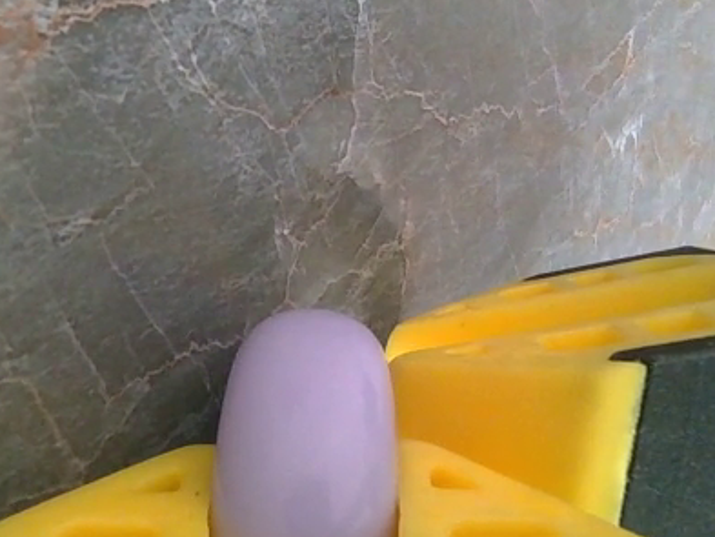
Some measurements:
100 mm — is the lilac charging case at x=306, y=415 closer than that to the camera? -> yes
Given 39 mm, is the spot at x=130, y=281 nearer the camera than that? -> no
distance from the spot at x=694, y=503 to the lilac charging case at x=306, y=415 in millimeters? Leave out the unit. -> 45
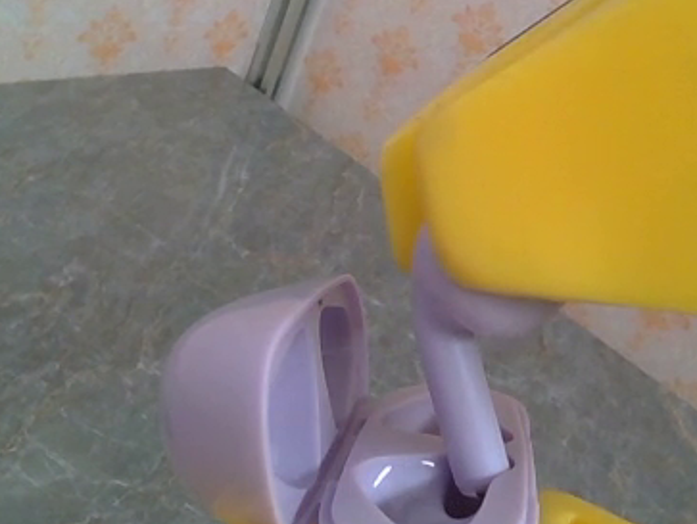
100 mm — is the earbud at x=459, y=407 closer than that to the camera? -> yes
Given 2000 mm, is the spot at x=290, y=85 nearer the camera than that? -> yes
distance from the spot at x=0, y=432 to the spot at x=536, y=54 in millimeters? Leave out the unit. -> 369
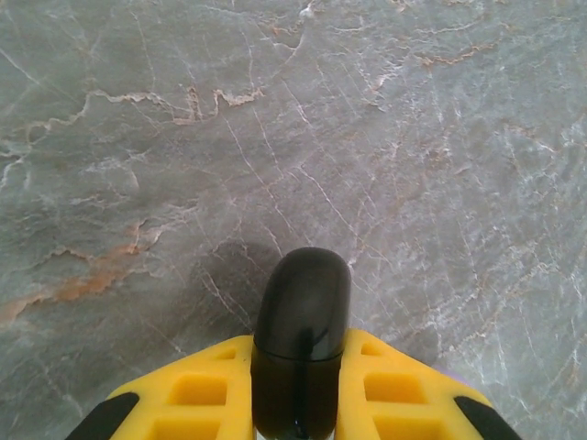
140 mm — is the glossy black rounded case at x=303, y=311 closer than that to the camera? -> yes
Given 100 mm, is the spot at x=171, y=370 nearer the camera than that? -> yes
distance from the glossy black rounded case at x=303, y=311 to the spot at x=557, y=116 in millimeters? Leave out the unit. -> 211
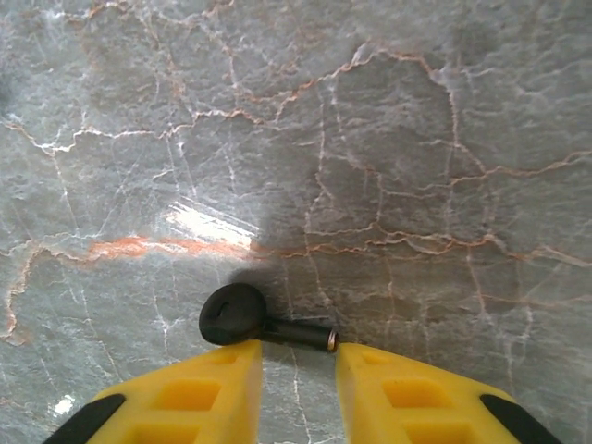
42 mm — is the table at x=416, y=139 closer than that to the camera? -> no
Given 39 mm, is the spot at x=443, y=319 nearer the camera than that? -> no
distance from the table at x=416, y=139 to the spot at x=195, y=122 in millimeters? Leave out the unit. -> 48
